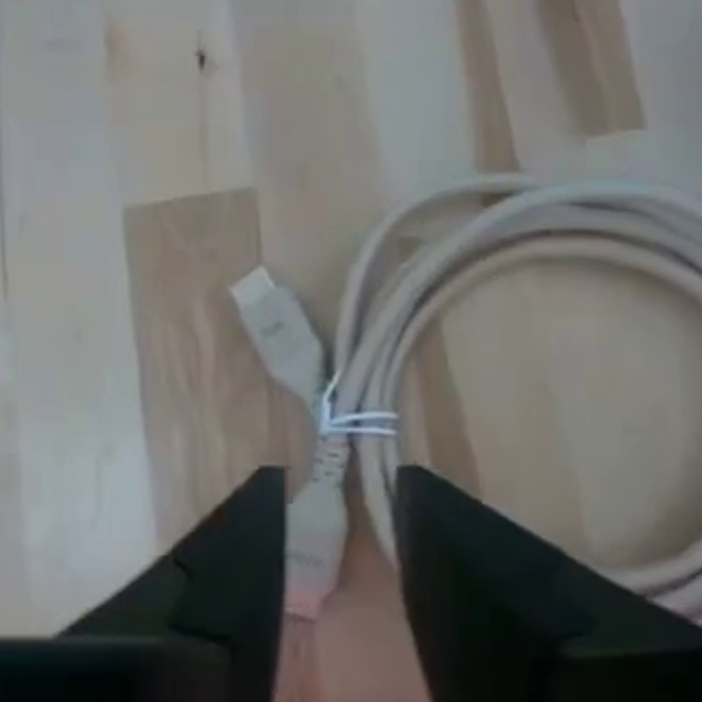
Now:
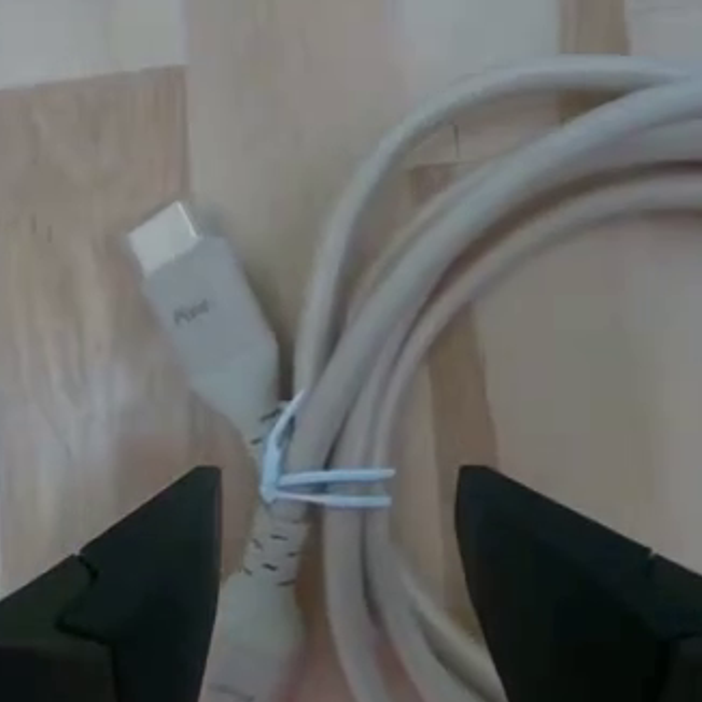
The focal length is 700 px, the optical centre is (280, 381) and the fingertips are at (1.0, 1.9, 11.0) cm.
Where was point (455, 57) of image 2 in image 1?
[416, 174]
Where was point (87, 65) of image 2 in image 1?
[191, 188]
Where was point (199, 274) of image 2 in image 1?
[274, 307]
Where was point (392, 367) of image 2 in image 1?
[393, 352]
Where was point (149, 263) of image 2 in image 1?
[243, 303]
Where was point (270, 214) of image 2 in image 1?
[313, 272]
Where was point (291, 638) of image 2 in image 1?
[343, 520]
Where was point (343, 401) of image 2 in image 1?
[365, 374]
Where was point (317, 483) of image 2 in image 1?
[353, 420]
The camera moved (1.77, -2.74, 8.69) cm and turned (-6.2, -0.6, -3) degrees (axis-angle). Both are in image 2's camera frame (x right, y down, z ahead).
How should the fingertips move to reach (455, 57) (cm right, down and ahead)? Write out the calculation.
In image 1: (416, 174)
Lens distortion: small
Corrected for the turn = (416, 174) rotated by (6.2, 0.6, 3) degrees = (442, 96)
Disparity in y = 96 - 57 = 39 px
Pixels from centre = 96 - 381 = -285 px
Depth = (focal length * move down - pixels from centre * move ahead) / disparity = (700 * (-2.74) - (-285) * 8.69) / 39 = (-1918 - (-2476.65)) / 39 = 558.65 / 39 = 14.3 cm
Right of the camera = (x - centre x) * depth / focal length = (455 - 280) * 14.3 / 700 = 3.6 cm
Down from the camera = (y - centre y) * depth / focal length = (57 - 381) * 14.3 / 700 = -6.6 cm
Offset = (right, down, depth) - fingertips = (3.6, -6.6, 14.3) - (1.0, 1.9, 11.0) = (2.6, -8.5, 3.3) cm
Between the fingers? no
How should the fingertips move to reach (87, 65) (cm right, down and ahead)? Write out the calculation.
In image 1: (191, 188)
Lens distortion: small
Corrected for the turn = (191, 188) rotated by (6.2, 0.6, 3) degrees = (208, 100)
Disparity in x = 208 - 87 = 121 px
Pixels from centre = 208 - 280 = -72 px
Depth = (focal length * move right - pixels from centre * move ahead) / disparity = (700 * 1.77 - (-72) * 8.69) / 121 = (1239 - (-625.68)) / 121 = 1864.68 / 121 = 15.4 cm
Right of the camera = (x - centre x) * depth / focal length = (87 - 280) * 15.4 / 700 = -4.2 cm
Down from the camera = (y - centre y) * depth / focal length = (65 - 381) * 15.4 / 700 = -7.0 cm
Offset = (right, down, depth) - fingertips = (-4.2, -7.0, 15.4) - (1.0, 1.9, 11.0) = (-5.2, -8.9, 4.4) cm
Between the fingers? no
